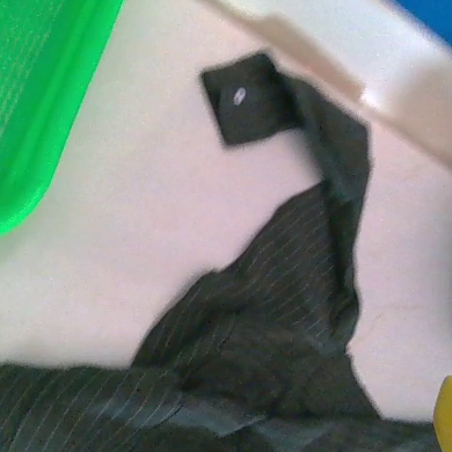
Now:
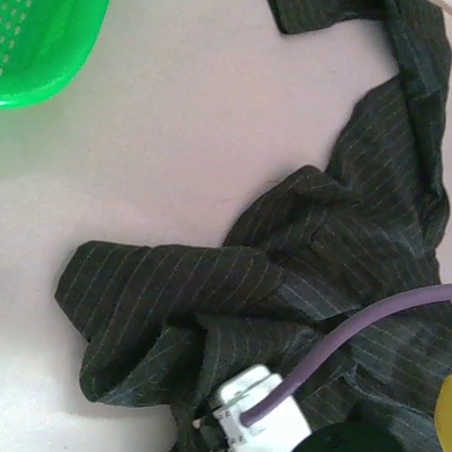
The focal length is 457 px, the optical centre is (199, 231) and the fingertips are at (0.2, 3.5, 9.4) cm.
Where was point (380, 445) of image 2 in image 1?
out of view
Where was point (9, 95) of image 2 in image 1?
out of view
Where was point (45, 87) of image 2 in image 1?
[7, 222]
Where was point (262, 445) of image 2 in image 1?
out of view
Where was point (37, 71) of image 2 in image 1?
[0, 209]
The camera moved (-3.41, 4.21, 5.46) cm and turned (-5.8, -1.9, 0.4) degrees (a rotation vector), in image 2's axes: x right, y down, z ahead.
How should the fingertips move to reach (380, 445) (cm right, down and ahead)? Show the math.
Match in image 1: out of view, so can't triangulate
Estimated depth ≈ 18.0 cm
Right of the camera = (x - centre x) * depth / focal length = (380 - 199) * 18.0 / 457 = 7.1 cm
Down from the camera = (y - centre y) * depth / focal length = (445 - 231) * 18.0 / 457 = 8.4 cm
From the fingertips = (right, down, depth) - fingertips = (7.1, 8.4, 18.0) - (0.2, 3.5, 9.4) = (6.9, 4.9, 8.6) cm
If I closed now, would that point be between the fingertips? no
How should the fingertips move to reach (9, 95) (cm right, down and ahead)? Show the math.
Match in image 1: out of view, so can't triangulate
Estimated depth ≈ 22.9 cm
Right of the camera = (x - centre x) * depth / focal length = (9 - 199) * 22.9 / 457 = -9.5 cm
Down from the camera = (y - centre y) * depth / focal length = (95 - 231) * 22.9 / 457 = -6.8 cm
From the fingertips = (right, down, depth) - fingertips = (-9.5, -6.8, 22.9) - (0.2, 3.5, 9.4) = (-9.7, -10.3, 13.5) cm
If I closed now, would that point be between the fingertips? no
